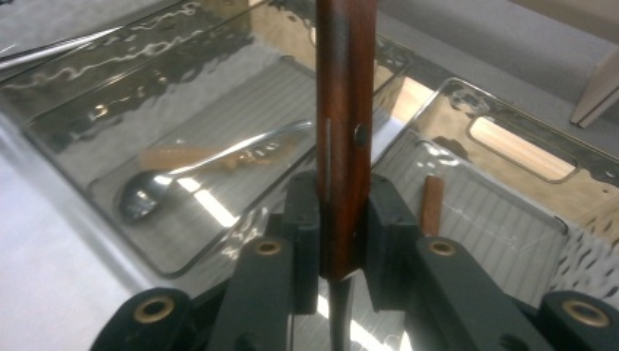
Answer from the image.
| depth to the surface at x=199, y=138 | 300 millimetres |
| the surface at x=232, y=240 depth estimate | 185 millimetres |
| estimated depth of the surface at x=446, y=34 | 1660 millimetres |
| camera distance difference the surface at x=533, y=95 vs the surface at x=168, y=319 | 1381 millimetres |
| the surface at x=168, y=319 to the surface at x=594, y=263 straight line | 269 millimetres |
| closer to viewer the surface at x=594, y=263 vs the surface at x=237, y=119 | The surface at x=594, y=263 |
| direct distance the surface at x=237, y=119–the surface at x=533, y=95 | 1593 millimetres |
